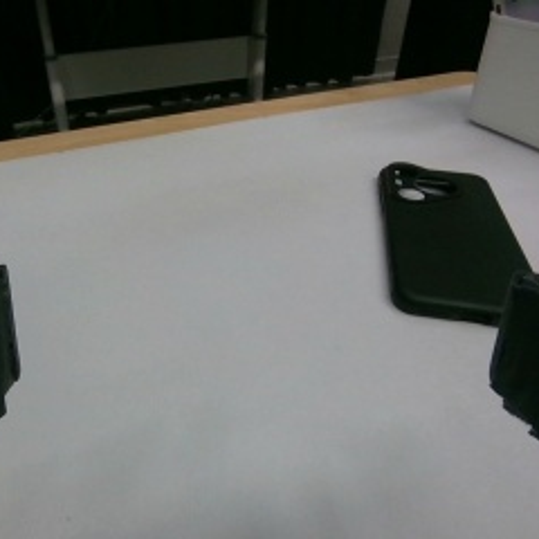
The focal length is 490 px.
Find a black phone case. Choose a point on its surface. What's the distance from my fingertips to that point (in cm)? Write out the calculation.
Where the fingertips would meet: pixel (250, 302), depth ≈ 11.4 cm
Black phone case: pixel (454, 252), depth ≈ 27.9 cm
Ahead = object depth - fingertip depth = 27.9 - 11.4 = 16.5 cm
Right of the fingertips ≈ 13.1 cm
Down from the fingertips ≈ -1.8 cm
Distance = √(ahead² + right² + down²) = √(16.5² + 13.1² + (-1.8)²) = 21.1 cm
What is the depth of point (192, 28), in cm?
175.3
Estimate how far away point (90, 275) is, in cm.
27.6
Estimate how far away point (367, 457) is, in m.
0.187
